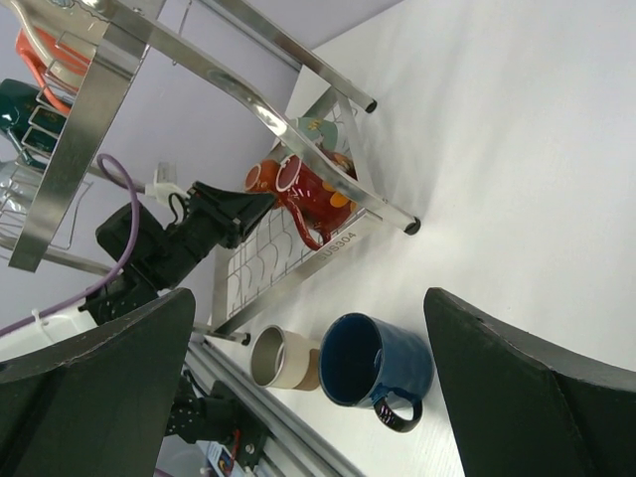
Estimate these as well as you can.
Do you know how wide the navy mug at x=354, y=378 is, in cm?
11.3 cm
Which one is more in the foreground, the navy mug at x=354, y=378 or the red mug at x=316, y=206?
the navy mug
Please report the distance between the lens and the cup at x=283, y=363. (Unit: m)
0.461 m
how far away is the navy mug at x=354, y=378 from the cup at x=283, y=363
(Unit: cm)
8.9 cm
